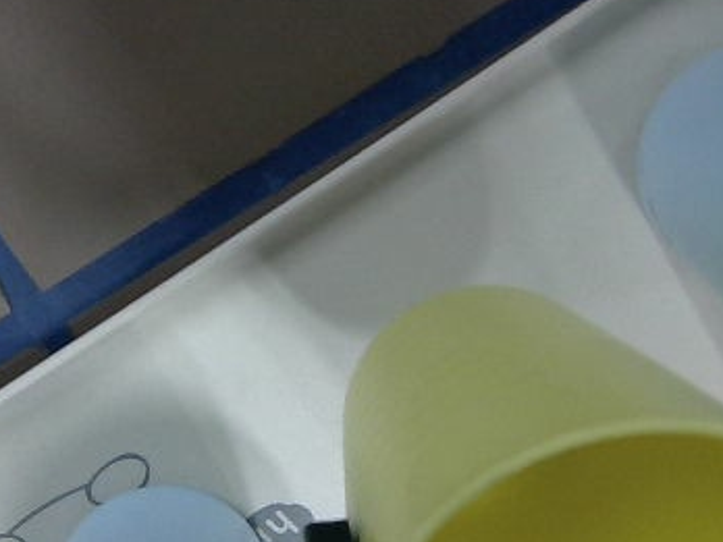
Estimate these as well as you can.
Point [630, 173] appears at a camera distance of 25.3cm.
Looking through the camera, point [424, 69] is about 24.1cm away.
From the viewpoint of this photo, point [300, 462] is 26.5cm away.
